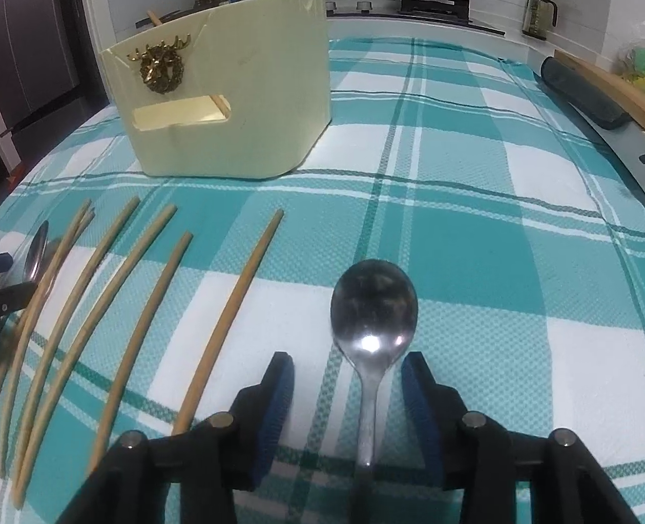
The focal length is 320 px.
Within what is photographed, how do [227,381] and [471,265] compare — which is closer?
[227,381]

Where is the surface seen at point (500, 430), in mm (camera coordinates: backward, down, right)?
(-65, 45, 47)

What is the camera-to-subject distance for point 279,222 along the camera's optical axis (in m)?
0.182

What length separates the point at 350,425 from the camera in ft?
0.348

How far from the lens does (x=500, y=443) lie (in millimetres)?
60

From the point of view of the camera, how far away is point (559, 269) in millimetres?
141

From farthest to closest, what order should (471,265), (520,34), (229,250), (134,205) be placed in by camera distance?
(520,34) > (134,205) > (229,250) > (471,265)

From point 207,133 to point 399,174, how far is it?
0.134 metres

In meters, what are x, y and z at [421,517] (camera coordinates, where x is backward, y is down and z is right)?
(-0.079, 0.090, 0.033)

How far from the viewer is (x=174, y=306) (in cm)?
14.9

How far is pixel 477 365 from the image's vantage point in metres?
0.115

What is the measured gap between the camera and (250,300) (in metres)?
0.148

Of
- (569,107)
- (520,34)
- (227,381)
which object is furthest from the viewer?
(520,34)

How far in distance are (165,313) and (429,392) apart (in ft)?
0.425

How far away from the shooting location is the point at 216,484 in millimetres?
54

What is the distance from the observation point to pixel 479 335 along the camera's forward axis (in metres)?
0.123

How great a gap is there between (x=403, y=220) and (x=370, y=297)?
0.240ft

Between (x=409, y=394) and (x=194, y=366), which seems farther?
(x=194, y=366)

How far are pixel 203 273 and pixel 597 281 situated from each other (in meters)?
0.226

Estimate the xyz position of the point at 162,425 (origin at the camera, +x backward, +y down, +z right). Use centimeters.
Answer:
(-10.9, 6.9, -7.0)

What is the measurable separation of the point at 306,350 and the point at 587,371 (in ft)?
0.438

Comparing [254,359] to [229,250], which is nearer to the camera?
[254,359]

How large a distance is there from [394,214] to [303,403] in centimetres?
11.6
